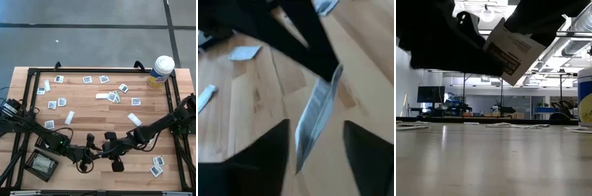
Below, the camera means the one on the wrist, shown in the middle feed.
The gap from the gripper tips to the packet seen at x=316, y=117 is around 0.025 meters.
